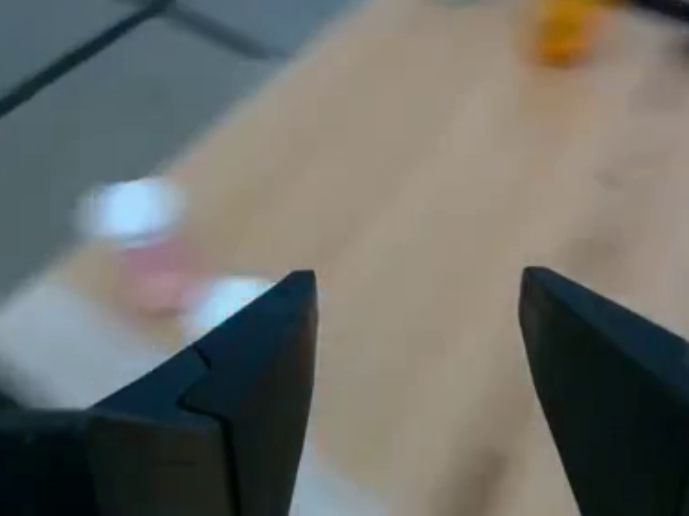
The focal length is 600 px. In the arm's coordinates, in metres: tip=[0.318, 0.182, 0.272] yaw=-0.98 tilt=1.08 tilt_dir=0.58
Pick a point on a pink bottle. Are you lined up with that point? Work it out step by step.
Pink bottle: pixel (131, 213)
Going straight down, the gripper lands at: (384, 501)
Error right in the picture ~ -0.092 m
Error up in the picture ~ 0.075 m
Picture right, in the arm's axes = (cos(yaw), sin(yaw)) = (cos(-0.98), sin(-0.98)) = (0.557, -0.830)
Picture up, in the arm's axes = (-sin(yaw), cos(yaw)) = (0.830, 0.557)
Move = error right * picture right + error up * picture up = -0.092 * (0.557, -0.830) + 0.075 * (0.830, 0.557) = (0.011, 0.118) m
New position = tip + move = (0.318, 0.182) + (0.011, 0.118) = (0.329, 0.300) m
Distance to move = sqrt(0.011**2 + 0.118**2) = 0.119 m
Lined up (within 0.02 m)? 0.119 >= 0.02, so no
